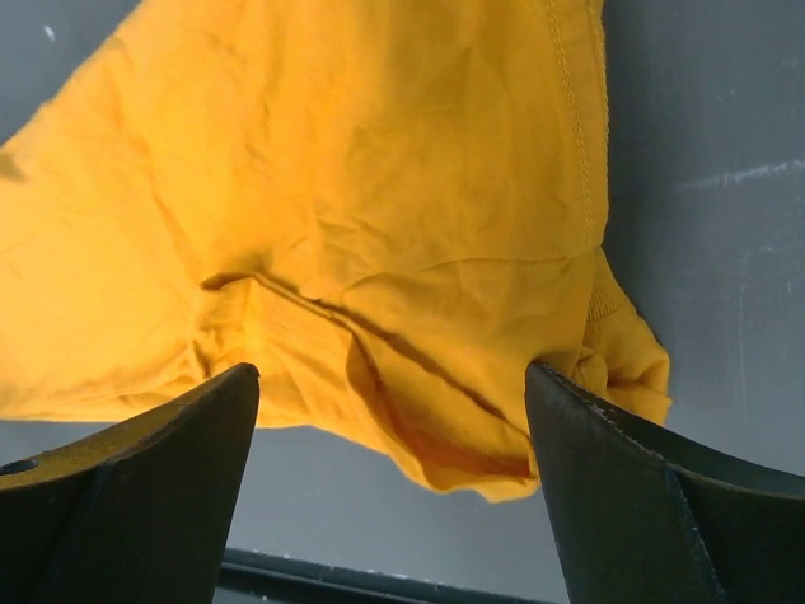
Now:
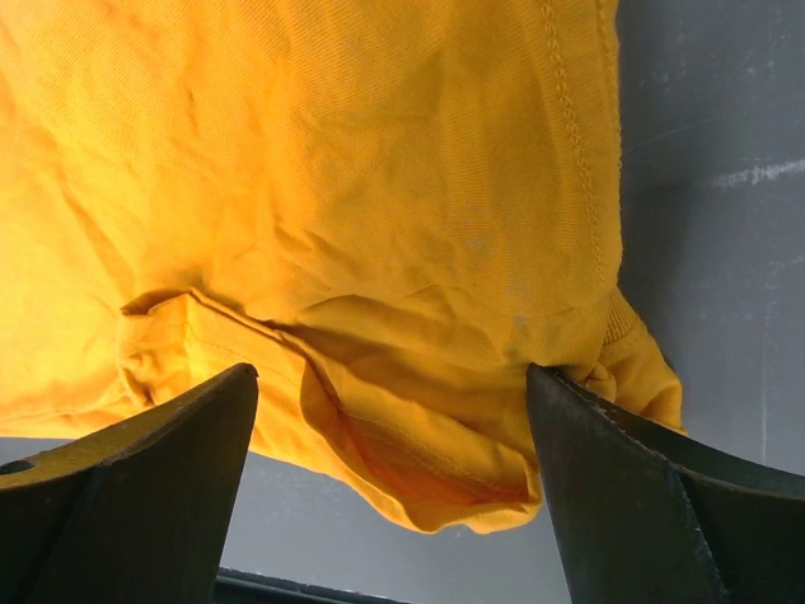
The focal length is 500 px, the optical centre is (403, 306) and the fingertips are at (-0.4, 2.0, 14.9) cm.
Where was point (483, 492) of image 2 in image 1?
[491, 464]
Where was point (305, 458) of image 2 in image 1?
[344, 427]
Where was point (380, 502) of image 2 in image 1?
[407, 464]
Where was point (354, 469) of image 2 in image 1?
[387, 434]
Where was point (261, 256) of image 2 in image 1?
[313, 243]
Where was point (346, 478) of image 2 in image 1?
[379, 444]
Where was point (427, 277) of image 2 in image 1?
[449, 252]
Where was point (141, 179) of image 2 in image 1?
[217, 181]
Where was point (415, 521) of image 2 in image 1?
[436, 484]
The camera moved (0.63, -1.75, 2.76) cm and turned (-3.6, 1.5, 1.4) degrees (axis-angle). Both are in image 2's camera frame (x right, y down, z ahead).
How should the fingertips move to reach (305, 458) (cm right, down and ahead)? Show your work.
Same point in image 1: (344, 427)
Lens distortion: small
With the camera's turn undone = (344, 427) rotated by (3.6, -1.5, -1.4) degrees = (334, 396)
Disparity in y = 396 - 458 = -62 px
Pixels from centre = 396 - 306 = 90 px
Depth = (focal length × move down - pixels from centre × move ahead) / disparity = (500 × (-1.75) - 90 × 2.76) / (-62) = (-875 - 248.4) / (-62) = -1123.4 / (-62) = 18.1 cm
Right of the camera = (x - centre x) × depth / focal length = (305 - 403) × 18.1 / 500 = -3.5 cm
Down from the camera = (y - centre y) × depth / focal length = (458 - 306) × 18.1 / 500 = 5.5 cm
From the fingertips = (right, down, depth) - fingertips = (-3.5, 5.5, 18.1) - (-0.4, 2.0, 14.9) = (-3.1, 3.5, 3.2) cm
Between the fingers? no
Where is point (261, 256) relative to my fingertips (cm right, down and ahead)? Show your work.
Same point in image 1: (313, 243)
Lens distortion: small
With the camera's turn undone = (313, 243) rotated by (3.6, -1.5, -1.4) degrees = (297, 213)
Disparity in y = 213 - 256 = -43 px
Pixels from centre = 213 - 306 = -93 px
Depth = (focal length × move down - pixels from centre × move ahead) / disparity = (500 × (-1.75) - (-93) × 2.76) / (-43) = (-875 - (-256.68)) / (-43) = -618.32 / (-43) = 14.4 cm
Right of the camera = (x - centre x) × depth / focal length = (261 - 403) × 14.4 / 500 = -4.1 cm
Down from the camera = (y - centre y) × depth / focal length = (256 - 306) × 14.4 / 500 = -1.4 cm
From the fingertips = (right, down, depth) - fingertips = (-4.1, -1.4, 14.4) - (-0.4, 2.0, 14.9) = (-3.7, -3.4, -0.5) cm
Between the fingers? no
